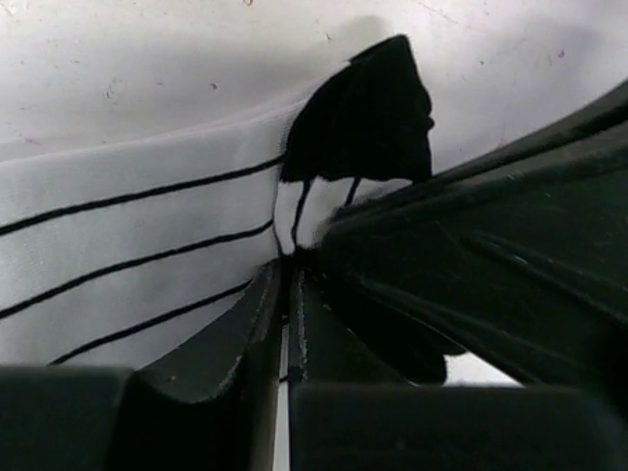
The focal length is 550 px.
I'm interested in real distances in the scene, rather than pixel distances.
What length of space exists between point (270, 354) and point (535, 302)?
0.06 metres

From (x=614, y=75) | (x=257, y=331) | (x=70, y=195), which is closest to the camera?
(x=257, y=331)

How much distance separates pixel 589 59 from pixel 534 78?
0.03 metres

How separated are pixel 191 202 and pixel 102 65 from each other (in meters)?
0.04

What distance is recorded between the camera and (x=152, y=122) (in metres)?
0.13

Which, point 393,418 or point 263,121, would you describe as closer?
point 393,418

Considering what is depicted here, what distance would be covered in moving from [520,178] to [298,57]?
0.07 metres

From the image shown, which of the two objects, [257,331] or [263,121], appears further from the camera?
[263,121]

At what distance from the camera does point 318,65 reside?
146 mm

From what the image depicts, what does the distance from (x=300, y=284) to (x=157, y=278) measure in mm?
37

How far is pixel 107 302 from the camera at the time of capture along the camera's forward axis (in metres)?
0.13

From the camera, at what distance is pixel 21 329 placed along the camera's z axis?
12.0cm

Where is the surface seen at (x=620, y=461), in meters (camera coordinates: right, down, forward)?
(0.018, 0.014, 0.033)

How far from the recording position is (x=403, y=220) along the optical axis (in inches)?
4.78

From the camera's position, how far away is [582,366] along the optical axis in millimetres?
119

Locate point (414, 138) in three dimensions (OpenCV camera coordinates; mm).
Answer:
(30, -29, 161)

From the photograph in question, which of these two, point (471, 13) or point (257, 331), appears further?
point (471, 13)

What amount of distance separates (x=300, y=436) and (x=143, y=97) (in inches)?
4.30

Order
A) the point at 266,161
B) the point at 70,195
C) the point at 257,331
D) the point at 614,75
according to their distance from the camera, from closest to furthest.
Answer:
the point at 257,331
the point at 70,195
the point at 266,161
the point at 614,75

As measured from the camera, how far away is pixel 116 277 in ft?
0.42

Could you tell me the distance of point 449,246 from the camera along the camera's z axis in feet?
0.40

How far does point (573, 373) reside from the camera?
12.0cm

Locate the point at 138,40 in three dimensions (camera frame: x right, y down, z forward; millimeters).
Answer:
(-40, -44, 121)
